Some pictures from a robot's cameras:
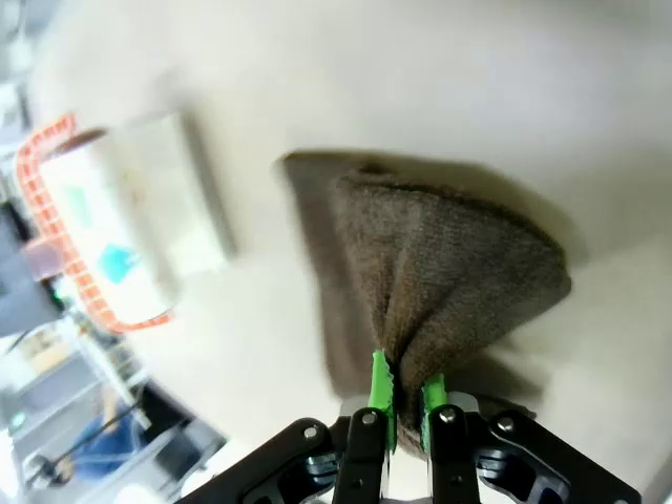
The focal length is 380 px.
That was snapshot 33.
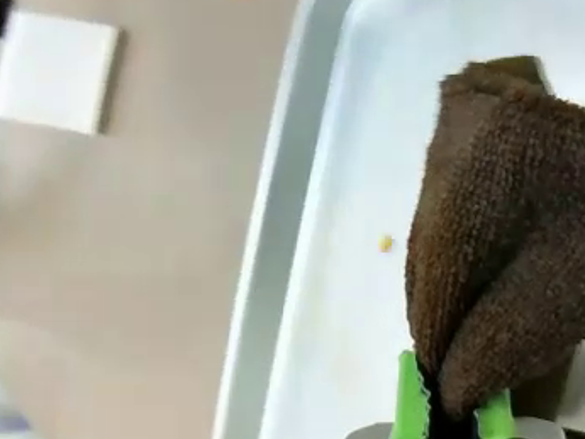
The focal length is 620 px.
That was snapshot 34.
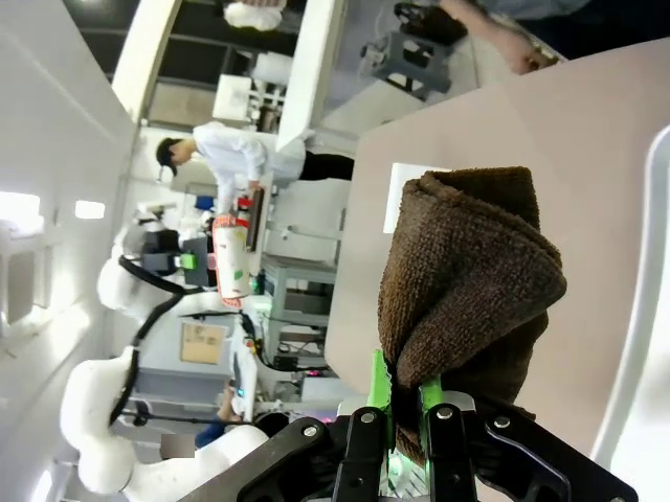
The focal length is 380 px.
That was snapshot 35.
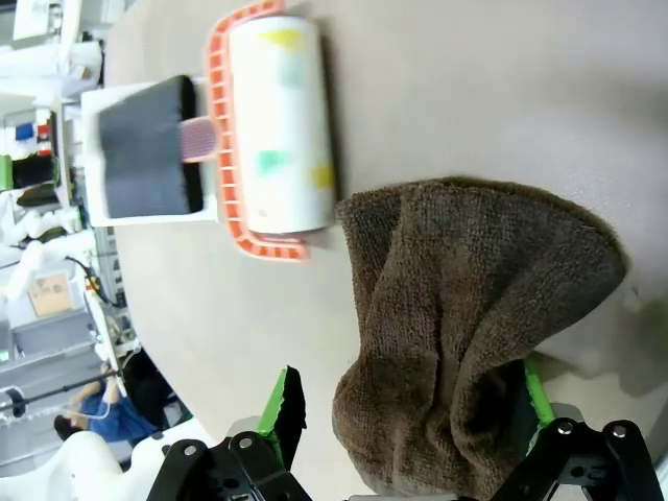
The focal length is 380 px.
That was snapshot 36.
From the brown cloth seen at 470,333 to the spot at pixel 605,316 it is 5.0 centimeters.
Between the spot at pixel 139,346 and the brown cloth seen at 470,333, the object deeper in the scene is the spot at pixel 139,346.
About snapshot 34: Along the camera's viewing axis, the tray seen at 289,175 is 35.4 centimeters out.
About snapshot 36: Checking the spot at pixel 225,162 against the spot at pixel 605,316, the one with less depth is the spot at pixel 605,316.
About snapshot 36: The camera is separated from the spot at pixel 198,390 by 45.5 centimeters.
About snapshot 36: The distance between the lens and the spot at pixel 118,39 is 43.1 centimeters.
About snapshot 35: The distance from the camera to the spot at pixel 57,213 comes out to 261.1 centimeters.
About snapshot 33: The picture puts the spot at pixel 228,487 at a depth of 7.8 centimeters.
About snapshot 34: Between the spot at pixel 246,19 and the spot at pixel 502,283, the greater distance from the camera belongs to the spot at pixel 246,19.
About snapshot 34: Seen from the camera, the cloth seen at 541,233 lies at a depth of 11.6 centimeters.
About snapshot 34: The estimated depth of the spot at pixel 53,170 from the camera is 66.0 centimeters.
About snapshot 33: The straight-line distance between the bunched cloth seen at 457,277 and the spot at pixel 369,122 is 7.2 centimeters.
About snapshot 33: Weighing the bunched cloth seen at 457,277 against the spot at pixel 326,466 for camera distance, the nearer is the spot at pixel 326,466.
